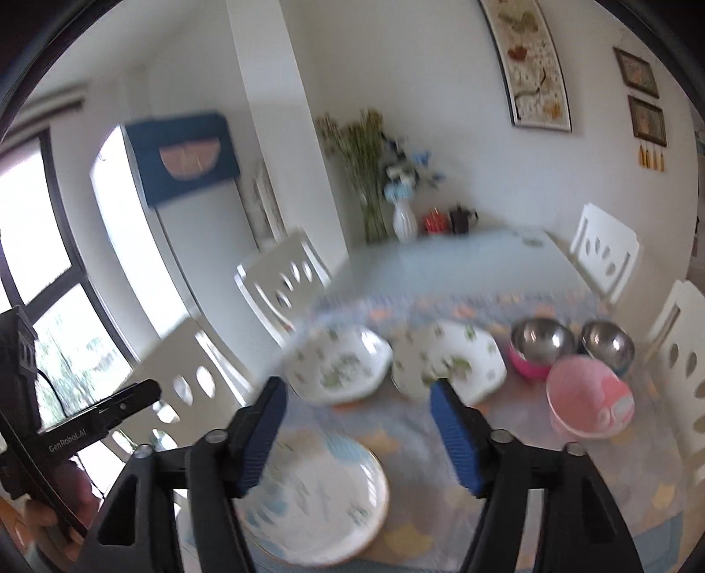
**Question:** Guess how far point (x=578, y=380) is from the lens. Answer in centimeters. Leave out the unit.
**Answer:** 30

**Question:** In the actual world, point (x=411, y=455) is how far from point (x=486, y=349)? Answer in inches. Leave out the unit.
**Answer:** 9

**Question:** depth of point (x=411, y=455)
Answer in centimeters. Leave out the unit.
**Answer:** 33

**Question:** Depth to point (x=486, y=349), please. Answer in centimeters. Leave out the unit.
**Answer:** 43

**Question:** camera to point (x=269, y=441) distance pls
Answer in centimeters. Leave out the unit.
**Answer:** 10

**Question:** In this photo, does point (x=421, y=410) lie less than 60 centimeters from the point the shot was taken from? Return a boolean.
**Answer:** true

